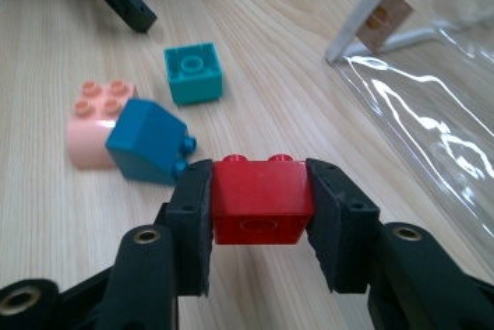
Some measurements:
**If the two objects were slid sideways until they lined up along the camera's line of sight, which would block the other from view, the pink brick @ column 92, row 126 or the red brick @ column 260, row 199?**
the red brick

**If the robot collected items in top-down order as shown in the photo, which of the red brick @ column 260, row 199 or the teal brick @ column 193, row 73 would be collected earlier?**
the teal brick

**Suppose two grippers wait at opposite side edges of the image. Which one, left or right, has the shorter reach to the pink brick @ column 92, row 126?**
left

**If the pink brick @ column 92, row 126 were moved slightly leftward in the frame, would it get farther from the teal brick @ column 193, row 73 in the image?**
yes

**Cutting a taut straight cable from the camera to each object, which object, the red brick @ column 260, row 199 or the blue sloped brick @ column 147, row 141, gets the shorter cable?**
the red brick

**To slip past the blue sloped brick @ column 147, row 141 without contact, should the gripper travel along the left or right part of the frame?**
right

